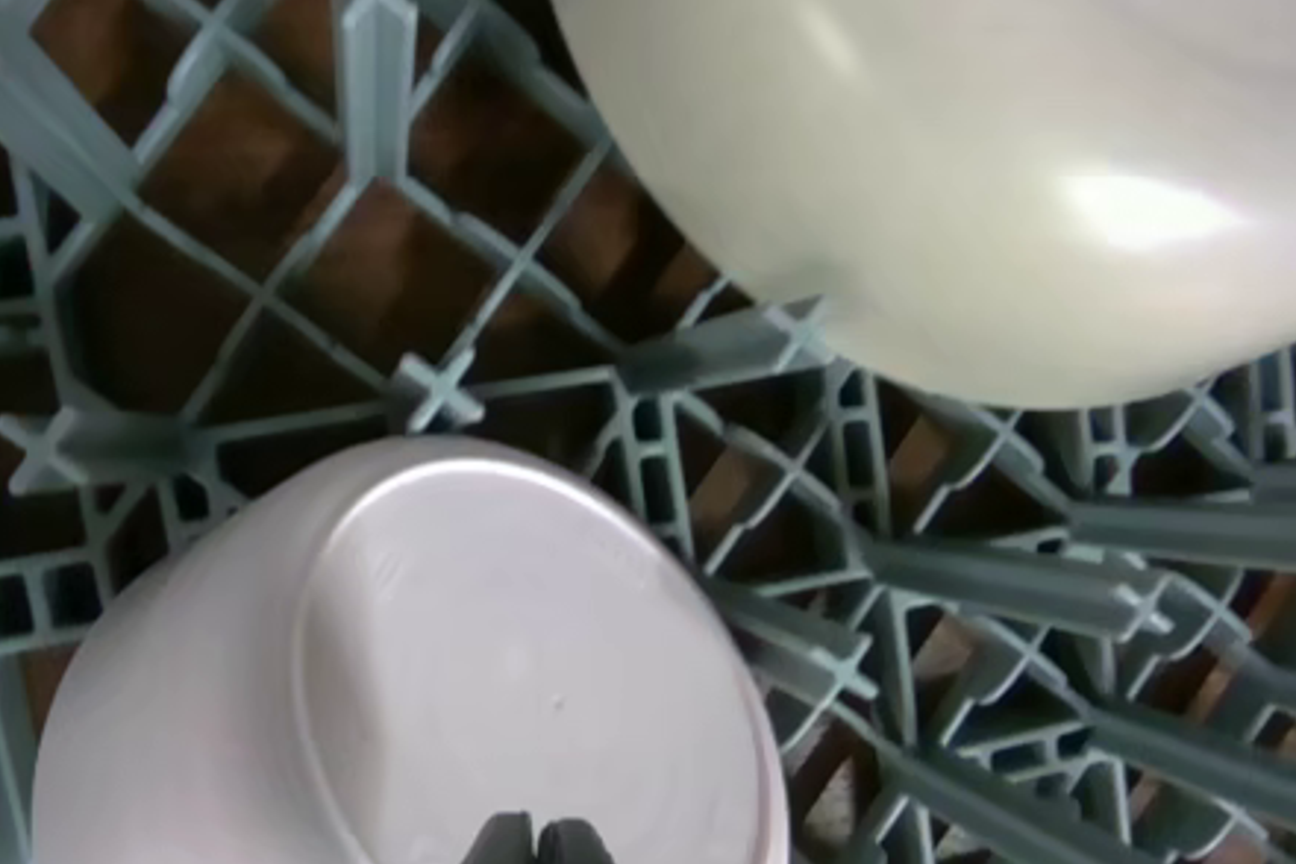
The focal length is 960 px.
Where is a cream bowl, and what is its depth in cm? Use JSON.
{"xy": [1015, 166], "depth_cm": 13.9}
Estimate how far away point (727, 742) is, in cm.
14.8
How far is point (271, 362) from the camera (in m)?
0.202
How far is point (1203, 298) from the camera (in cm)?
15.3
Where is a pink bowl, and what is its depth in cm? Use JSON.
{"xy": [401, 727], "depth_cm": 11.8}
